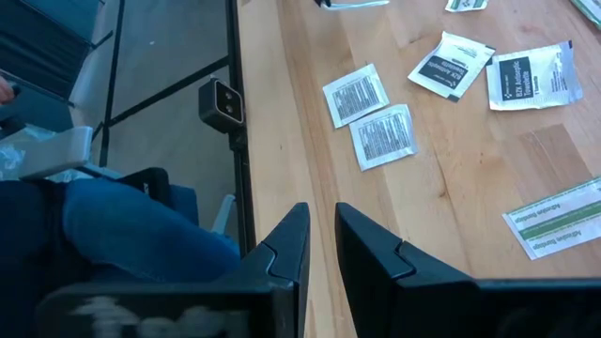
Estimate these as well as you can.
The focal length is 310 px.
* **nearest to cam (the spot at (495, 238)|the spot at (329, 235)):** The spot at (495, 238)
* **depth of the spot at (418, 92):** 279 mm
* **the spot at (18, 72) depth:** 2110 mm
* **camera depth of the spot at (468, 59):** 264 mm
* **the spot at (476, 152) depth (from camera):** 242 mm
